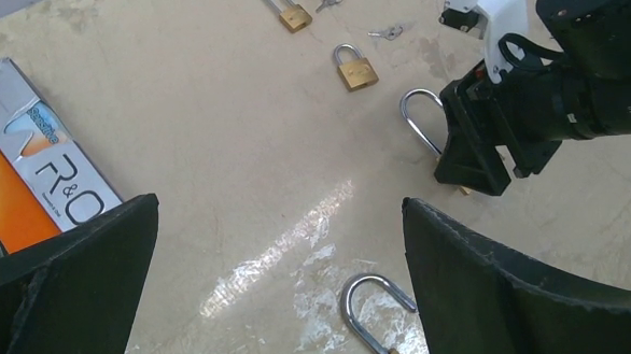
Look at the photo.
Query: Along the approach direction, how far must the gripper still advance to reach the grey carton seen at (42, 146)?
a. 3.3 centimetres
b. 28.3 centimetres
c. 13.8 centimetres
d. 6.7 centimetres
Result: c.
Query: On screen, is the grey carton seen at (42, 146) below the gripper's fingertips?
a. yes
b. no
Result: b.
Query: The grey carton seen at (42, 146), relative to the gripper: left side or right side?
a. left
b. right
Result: a.
